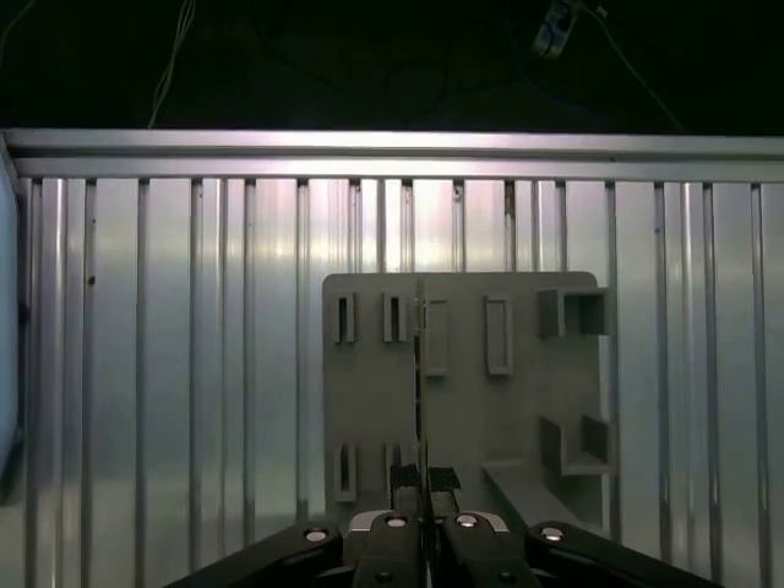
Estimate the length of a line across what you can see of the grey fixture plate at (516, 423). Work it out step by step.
True span ≈ 20.4 cm
Edges: (325, 402), (599, 399)
Span in the image = √((599 − 325)² + (402 − 399)²) = 274 px
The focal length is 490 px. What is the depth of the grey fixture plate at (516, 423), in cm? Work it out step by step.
Depth = focal length × true span ÷ span in the image = 490 × 20.4 ÷ 274 = 36.5 cm
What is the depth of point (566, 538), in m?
0.110
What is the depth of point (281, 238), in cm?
36.7
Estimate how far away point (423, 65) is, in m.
1.185
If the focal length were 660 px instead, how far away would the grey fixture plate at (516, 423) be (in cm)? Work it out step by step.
Depth = focal length × true span ÷ span in the image = 660 × 20.4 ÷ 274 = 49.1 cm
